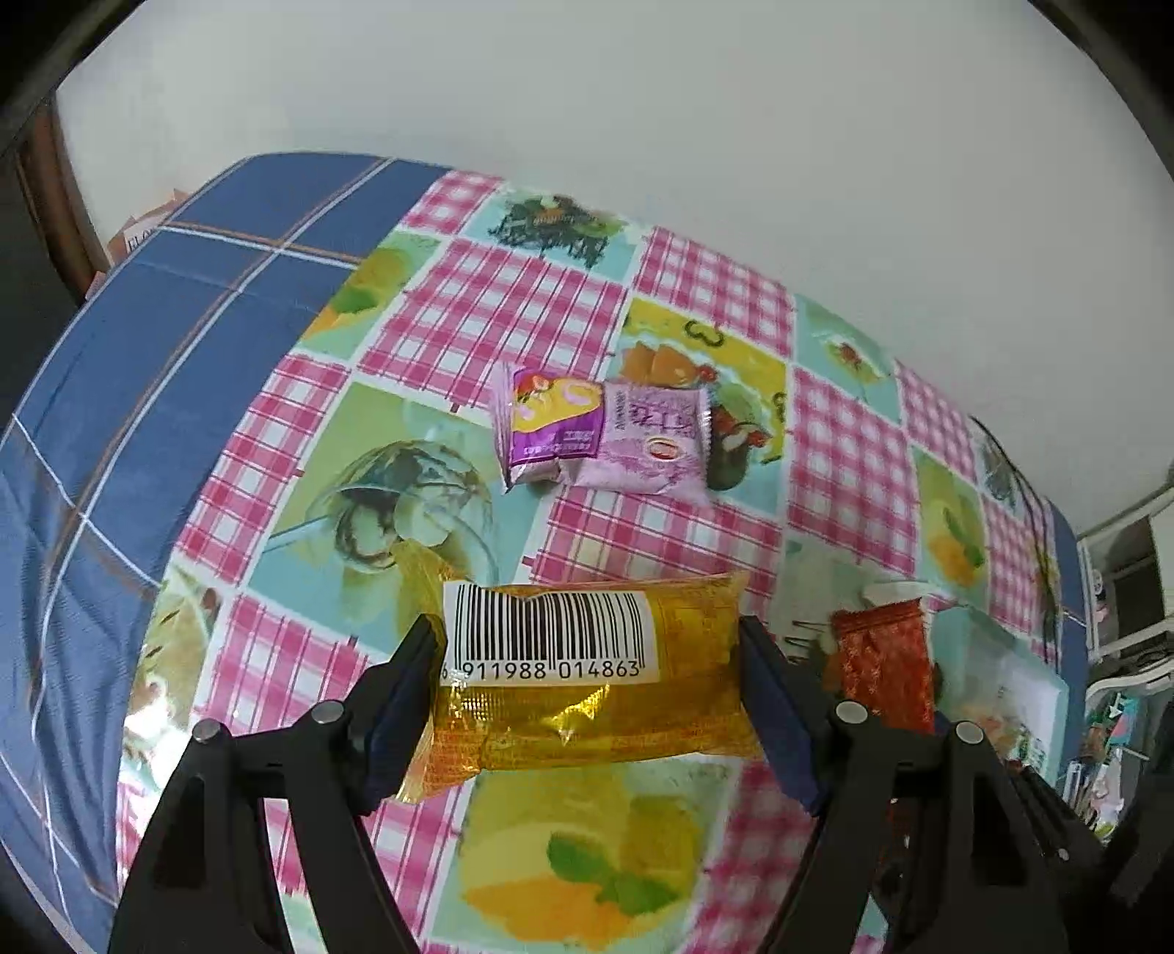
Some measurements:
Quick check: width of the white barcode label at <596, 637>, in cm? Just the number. 2.1
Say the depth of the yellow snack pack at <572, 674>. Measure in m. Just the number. 0.095
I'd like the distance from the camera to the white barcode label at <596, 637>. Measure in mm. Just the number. 99
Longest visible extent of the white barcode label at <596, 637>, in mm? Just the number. 47
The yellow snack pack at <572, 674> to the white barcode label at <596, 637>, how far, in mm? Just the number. 10
